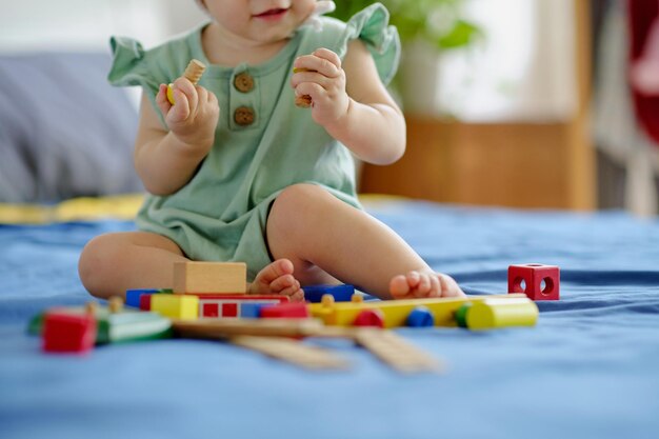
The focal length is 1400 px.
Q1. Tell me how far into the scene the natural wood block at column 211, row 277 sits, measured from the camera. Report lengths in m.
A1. about 1.26 metres

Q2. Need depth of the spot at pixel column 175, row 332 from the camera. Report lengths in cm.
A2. about 116 centimetres

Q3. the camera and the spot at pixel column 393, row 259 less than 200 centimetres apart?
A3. yes

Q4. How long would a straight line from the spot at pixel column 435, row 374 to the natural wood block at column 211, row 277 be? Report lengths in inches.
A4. about 12 inches

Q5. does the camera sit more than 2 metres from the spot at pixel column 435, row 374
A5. no

